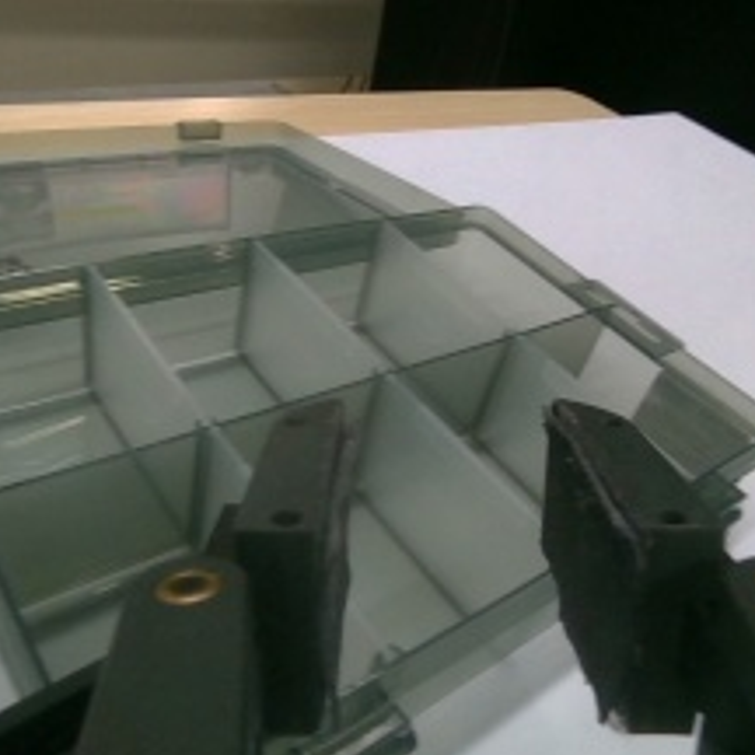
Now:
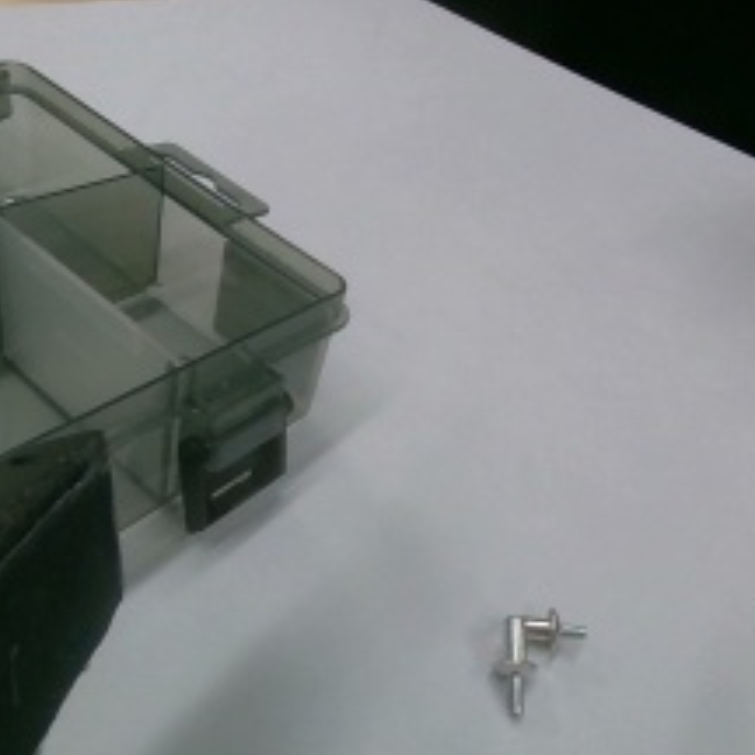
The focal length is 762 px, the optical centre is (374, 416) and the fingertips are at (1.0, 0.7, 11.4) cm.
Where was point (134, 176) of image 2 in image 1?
[587, 310]
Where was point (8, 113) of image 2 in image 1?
[454, 242]
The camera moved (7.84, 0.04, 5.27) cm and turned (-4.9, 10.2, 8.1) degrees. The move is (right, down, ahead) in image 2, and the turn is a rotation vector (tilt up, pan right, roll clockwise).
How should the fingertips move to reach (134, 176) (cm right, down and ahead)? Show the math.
Match in image 1: (587, 310)
Lens distortion: small
Without the rotation = (587, 310) rotated by (4.9, -10.2, -8.1) degrees = (428, 228)
Disparity in x = 428 - 134 = 294 px
Pixels from centre = 428 - 374 = 54 px
Depth = (focal length * move right - pixels from centre * move ahead) / disparity = (762 * 7.84 - 54 * 5.27) / 294 = (5974.08 - 284.58) / 294 = 5689.5 / 294 = 19.4 cm
Right of the camera = (x - centre x) * depth / focal length = (134 - 374) * 19.4 / 762 = -6.1 cm
Down from the camera = (y - centre y) * depth / focal length = (176 - 416) * 19.4 / 762 = -6.1 cm
Offset = (right, down, depth) - fingertips = (-6.1, -6.1, 19.4) - (1.0, 0.7, 11.4) = (-7.1, -6.8, 8.0) cm
Is that point where the fingertips would close? no
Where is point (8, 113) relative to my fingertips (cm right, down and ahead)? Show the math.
Match in image 1: (454, 242)
Lens distortion: small
Without the rotation = (454, 242) rotated by (4.9, -10.2, -8.1) degrees = (288, 172)
Disparity in x = 288 - 8 = 280 px
Pixels from centre = 288 - 374 = -86 px
Depth = (focal length * move right - pixels from centre * move ahead) / disparity = (762 * 7.84 - (-86) * 5.27) / 280 = (5974.08 - (-453.22)) / 280 = 6427.3 / 280 = 23.0 cm
Right of the camera = (x - centre x) * depth / focal length = (8 - 374) * 23.0 / 762 = -11.0 cm
Down from the camera = (y - centre y) * depth / focal length = (113 - 416) * 23.0 / 762 = -9.1 cm
Offset = (right, down, depth) - fingertips = (-11.0, -9.1, 23.0) - (1.0, 0.7, 11.4) = (-12.0, -9.8, 11.6) cm
Is that point where the fingertips would close? no
